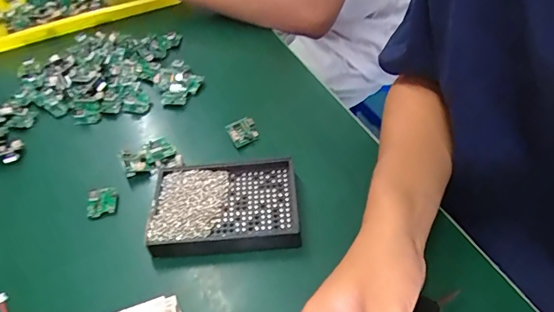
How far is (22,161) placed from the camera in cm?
49.9

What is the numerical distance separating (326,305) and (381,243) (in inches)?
2.12

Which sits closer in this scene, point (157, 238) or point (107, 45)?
point (157, 238)

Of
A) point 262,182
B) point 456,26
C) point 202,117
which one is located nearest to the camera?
point 456,26

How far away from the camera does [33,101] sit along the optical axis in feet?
1.791

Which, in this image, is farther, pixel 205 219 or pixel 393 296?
pixel 205 219

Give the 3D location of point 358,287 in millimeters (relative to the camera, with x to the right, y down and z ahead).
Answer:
(50, 81, 266)

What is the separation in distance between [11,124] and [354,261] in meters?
0.451

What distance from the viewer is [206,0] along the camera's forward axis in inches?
26.98

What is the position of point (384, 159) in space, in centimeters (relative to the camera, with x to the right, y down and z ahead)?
(9.1, 0.3, 36.8)

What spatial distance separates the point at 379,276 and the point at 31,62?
55.5 cm

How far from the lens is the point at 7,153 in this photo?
18.85 inches

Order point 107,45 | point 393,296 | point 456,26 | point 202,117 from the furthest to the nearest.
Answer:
point 107,45, point 202,117, point 456,26, point 393,296

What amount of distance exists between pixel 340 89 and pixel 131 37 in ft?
1.234

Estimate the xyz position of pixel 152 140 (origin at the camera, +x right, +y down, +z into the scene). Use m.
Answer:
(-0.142, -0.018, 0.493)

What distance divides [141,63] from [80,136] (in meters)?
0.130

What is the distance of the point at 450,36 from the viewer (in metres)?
0.340

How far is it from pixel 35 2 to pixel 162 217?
51.1 centimetres

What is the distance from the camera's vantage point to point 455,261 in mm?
352

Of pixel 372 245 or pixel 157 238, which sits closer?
pixel 372 245

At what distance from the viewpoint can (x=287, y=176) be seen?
429 mm

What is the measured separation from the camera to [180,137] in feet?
1.646

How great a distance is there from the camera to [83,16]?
0.649 meters
